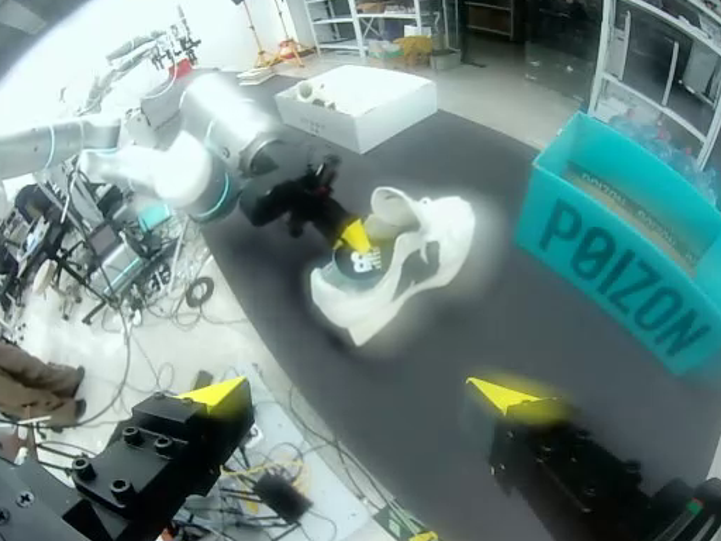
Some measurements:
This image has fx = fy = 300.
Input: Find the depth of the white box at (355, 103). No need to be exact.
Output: The white box at (355, 103) sits about 30 in away.
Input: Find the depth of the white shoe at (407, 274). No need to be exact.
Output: The white shoe at (407, 274) sits about 15 in away.
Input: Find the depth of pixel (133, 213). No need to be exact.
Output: Pixel (133, 213) sits about 74 in away.
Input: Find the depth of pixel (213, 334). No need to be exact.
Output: Pixel (213, 334) sits about 53 in away.
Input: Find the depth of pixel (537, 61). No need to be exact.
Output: Pixel (537, 61) sits about 94 in away.
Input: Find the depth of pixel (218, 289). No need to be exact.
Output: Pixel (218, 289) sits about 59 in away.
